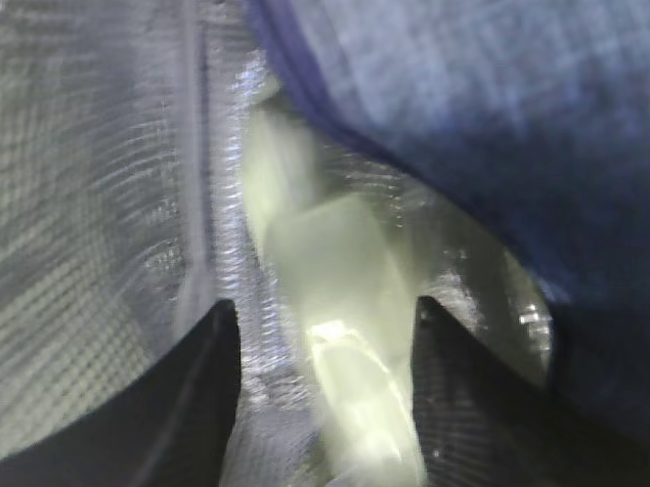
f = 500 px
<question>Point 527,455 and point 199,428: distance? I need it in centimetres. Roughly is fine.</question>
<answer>Around 5 cm</answer>
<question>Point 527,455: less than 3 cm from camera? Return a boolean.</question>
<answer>False</answer>
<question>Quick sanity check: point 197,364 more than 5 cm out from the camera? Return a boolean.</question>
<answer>True</answer>
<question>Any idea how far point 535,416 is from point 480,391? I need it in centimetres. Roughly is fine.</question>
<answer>Around 1 cm</answer>
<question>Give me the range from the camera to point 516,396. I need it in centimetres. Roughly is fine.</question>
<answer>Around 8 cm</answer>
